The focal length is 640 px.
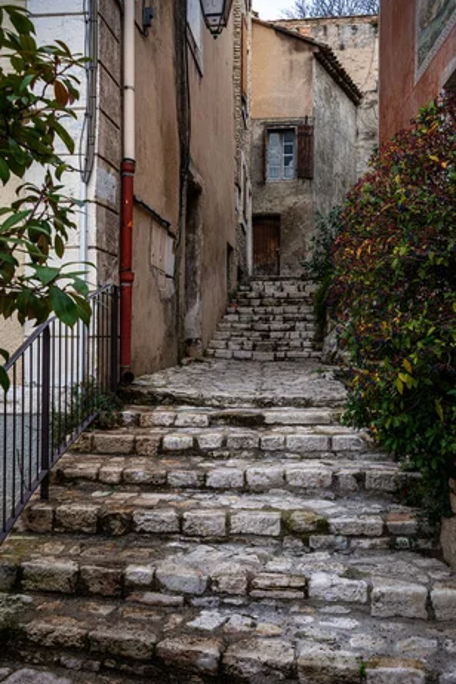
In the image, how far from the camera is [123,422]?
490 centimetres

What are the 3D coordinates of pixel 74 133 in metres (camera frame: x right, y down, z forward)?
(-1.17, -1.59, 4.90)

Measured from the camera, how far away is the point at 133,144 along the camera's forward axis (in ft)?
18.0

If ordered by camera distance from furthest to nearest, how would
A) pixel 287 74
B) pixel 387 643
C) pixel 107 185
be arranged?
pixel 287 74 > pixel 107 185 > pixel 387 643

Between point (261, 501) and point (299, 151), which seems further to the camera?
point (299, 151)

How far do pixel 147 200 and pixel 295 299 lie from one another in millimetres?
5596

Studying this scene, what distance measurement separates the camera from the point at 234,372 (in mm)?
7509

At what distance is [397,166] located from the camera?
333cm

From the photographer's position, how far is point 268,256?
738 inches

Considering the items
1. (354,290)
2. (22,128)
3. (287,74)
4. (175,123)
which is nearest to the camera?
(22,128)

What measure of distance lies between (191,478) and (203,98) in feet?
22.9

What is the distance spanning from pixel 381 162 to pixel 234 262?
30.7ft

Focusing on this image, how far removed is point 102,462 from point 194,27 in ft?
22.3

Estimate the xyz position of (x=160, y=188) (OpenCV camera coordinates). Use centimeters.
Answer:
(-73, -166, 693)

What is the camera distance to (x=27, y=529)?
3.69m

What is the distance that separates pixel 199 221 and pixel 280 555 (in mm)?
6481

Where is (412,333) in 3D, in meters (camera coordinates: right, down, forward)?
(0.83, -0.04, 2.87)

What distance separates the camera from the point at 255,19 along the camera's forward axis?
17.6 m

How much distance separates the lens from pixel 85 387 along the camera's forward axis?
476 centimetres

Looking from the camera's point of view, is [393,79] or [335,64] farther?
[335,64]

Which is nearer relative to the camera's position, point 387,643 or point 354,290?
point 387,643

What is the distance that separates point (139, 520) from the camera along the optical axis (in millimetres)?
3606

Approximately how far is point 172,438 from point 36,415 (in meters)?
1.05
